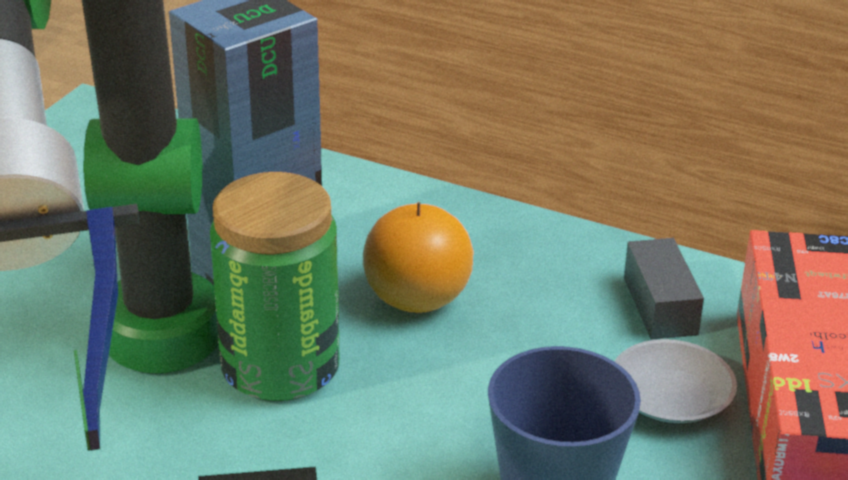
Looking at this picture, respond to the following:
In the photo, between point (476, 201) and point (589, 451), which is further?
point (476, 201)

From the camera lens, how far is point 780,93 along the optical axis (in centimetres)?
139.6

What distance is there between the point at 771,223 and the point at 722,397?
54.5cm

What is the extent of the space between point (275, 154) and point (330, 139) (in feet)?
2.227

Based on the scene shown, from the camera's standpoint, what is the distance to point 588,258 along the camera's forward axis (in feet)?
3.601

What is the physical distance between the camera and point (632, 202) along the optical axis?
5.020ft

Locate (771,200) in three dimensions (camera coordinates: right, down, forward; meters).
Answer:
(0.330, -0.037, 1.458)

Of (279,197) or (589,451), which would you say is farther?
(279,197)

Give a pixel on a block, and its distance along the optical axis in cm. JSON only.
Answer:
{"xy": [663, 288], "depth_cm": 101.7}

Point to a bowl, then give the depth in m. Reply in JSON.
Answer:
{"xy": [679, 380], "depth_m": 0.982}

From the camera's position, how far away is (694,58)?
1416 mm

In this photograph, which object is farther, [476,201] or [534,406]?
[476,201]

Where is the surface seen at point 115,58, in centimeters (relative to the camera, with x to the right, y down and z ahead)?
(-17.3, -10.2, 86.0)

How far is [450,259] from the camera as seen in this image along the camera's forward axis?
1.006m

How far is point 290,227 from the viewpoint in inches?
35.32

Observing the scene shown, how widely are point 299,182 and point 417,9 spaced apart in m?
0.622

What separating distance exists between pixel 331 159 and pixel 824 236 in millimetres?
394

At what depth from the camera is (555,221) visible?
1.136 meters

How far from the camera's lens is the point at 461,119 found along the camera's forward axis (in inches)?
61.82
